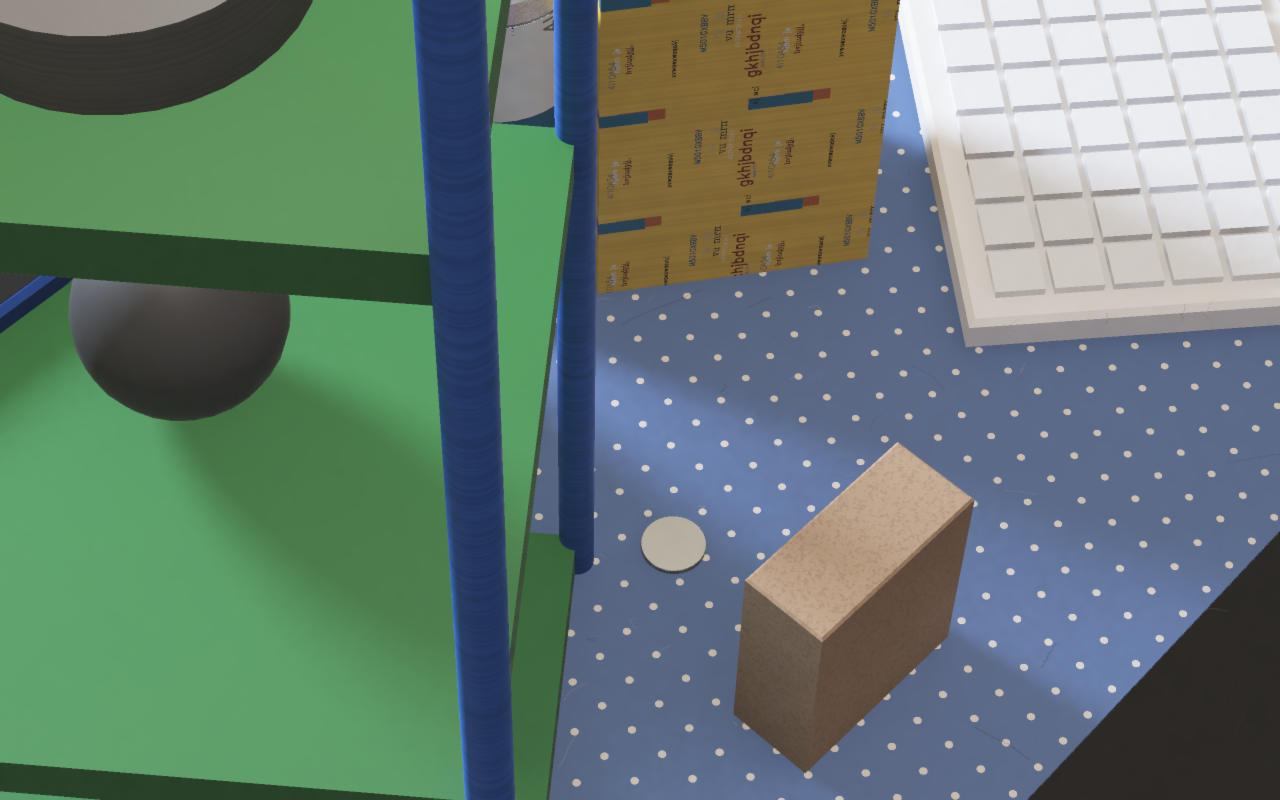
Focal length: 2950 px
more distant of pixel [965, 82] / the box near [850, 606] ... pixel [965, 82]
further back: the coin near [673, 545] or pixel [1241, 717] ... pixel [1241, 717]
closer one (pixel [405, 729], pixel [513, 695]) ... pixel [405, 729]
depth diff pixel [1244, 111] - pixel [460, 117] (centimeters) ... 53.9
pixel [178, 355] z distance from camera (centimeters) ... 63.6
